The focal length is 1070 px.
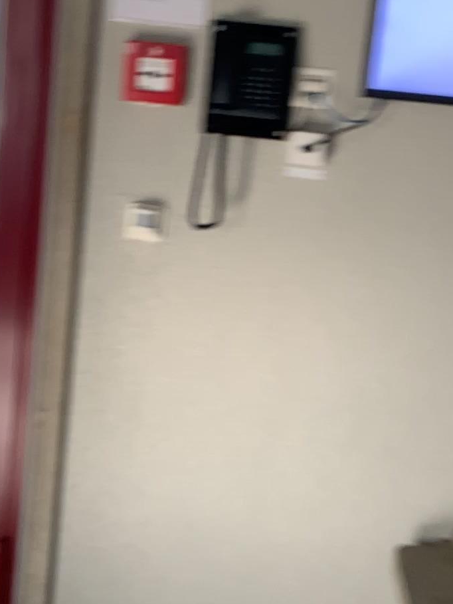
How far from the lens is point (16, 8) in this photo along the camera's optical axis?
8.17ft

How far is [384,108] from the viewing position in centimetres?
242

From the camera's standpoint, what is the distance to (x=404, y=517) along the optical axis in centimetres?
258

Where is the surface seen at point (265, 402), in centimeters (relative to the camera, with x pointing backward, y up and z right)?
(-256, -24, 9)

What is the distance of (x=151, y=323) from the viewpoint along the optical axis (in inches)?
100.0

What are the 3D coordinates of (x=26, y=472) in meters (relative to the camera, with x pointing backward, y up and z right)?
(-2.61, -0.41, -0.49)

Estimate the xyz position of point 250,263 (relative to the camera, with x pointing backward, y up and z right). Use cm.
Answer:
(-250, 9, 6)

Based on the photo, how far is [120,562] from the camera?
2650 millimetres

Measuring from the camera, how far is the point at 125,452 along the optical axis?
8.53 ft

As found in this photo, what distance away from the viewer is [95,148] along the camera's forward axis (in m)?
2.46

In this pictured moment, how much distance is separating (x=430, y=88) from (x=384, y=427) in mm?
796

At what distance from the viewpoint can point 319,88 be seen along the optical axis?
2412 mm

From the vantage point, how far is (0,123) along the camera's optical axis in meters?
2.56
